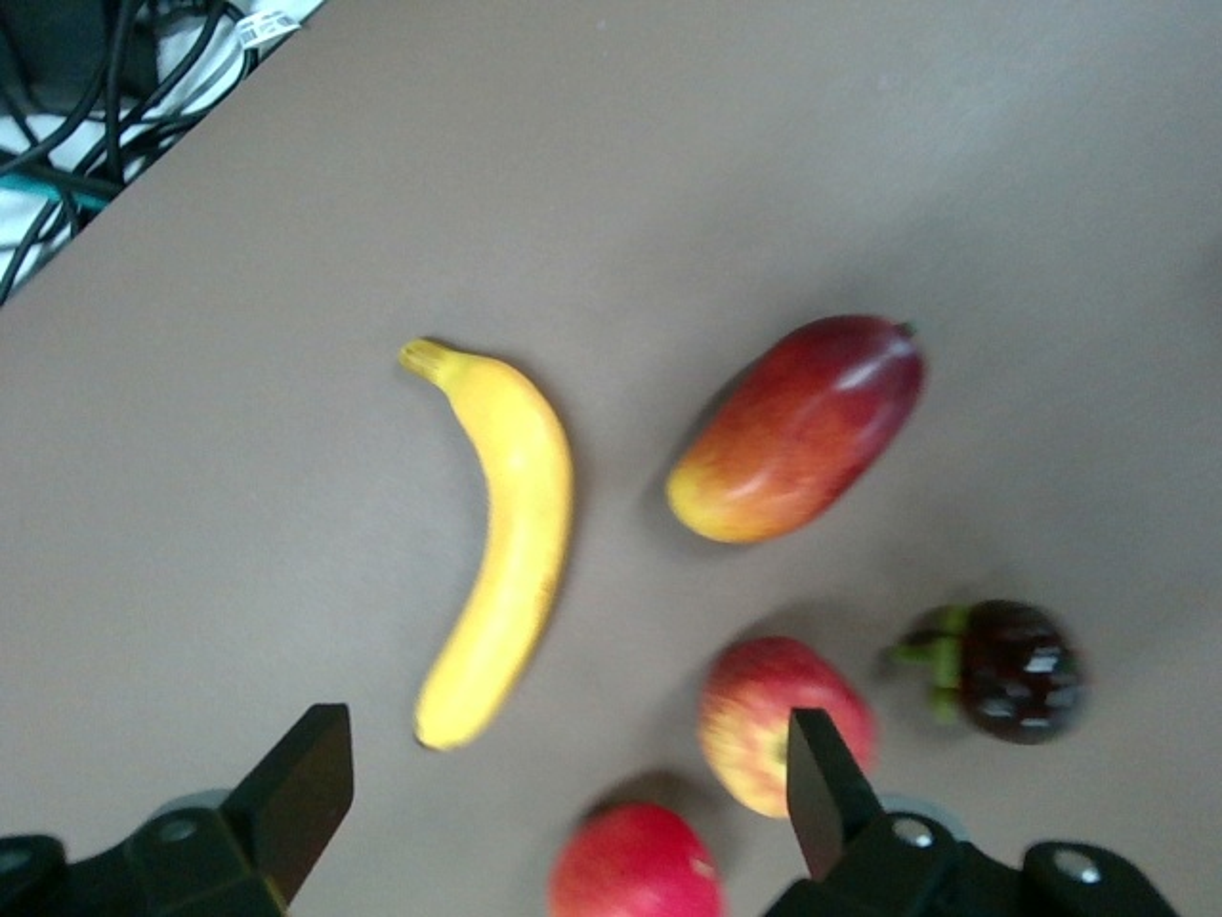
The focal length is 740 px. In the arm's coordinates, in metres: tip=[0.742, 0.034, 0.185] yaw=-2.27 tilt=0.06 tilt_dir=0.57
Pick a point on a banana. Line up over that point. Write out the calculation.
Banana: pixel (510, 425)
Spot straight below the gripper: (619, 565)
Error right in the image: about -0.044 m
Error up in the image: about 0.070 m
Image right, in the arm's axes = (cos(yaw), sin(yaw)) = (cos(-2.27), sin(-2.27)) = (-0.644, -0.765)
Image up, in the arm's axes = (-sin(yaw), cos(yaw)) = (0.765, -0.644)
Move = error right * image right + error up * image up = -0.044 * (-0.644, -0.765) + 0.070 * (0.765, -0.644) = (0.082, -0.011) m
Target = tip + move = (0.742, 0.034) + (0.082, -0.011) = (0.824, 0.023) m
Distance to move = sqrt(0.082^2 + (-0.011)^2) = 0.083 m
Lined up before moving (within 0.02 m)? 0.083 >= 0.02, so no
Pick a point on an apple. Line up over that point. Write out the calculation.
Apple: pixel (766, 677)
Spot straight below the gripper: (619, 565)
Error right in the image: about 0.064 m
Error up in the image: about -0.037 m
Image right, in the arm's axes = (cos(yaw), sin(yaw)) = (cos(-2.27), sin(-2.27)) = (-0.644, -0.765)
Image up, in the arm's axes = (-sin(yaw), cos(yaw)) = (0.765, -0.644)
Move = error right * image right + error up * image up = 0.064 * (-0.644, -0.765) + (-0.037) * (0.765, -0.644) = (-0.070, -0.025) m
Target = tip + move = (0.742, 0.034) + (-0.070, -0.025) = (0.672, 0.009) m
Distance to move = sqrt((-0.070)^2 + (-0.025)^2) = 0.074 m
Lined up before moving (within 0.02 m)? 0.074 >= 0.02, so no
